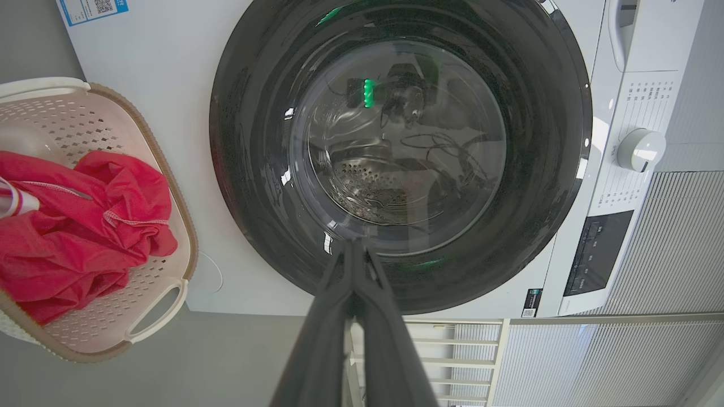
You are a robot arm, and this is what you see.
**Question:** depth check: the spot at pixel 305,42 beyond the spot at pixel 474,188? (yes/no)
**Answer:** no

**Question:** Please compute the straight-line distance between the spot at pixel 279,68 and the spot at pixel 423,217.
**Answer:** 27.4 cm

**Question:** From the camera, how far is the spot at pixel 279,68?
**Answer:** 31.2 cm

**Question:** How far does the spot at pixel 420,69 sit from the spot at pixel 305,42?
**Answer:** 13.7 cm

**Question:** If I'm looking through this camera, how far away is the spot at pixel 190,221?
**Answer:** 42.4 cm

**Question:** Where along the depth axis is the spot at pixel 423,217, counting from the camera?
**Answer:** 41.1 cm

**Question:** Now find how far the spot at pixel 190,221 is from the spot at pixel 474,188.
**Answer:** 42.2 cm

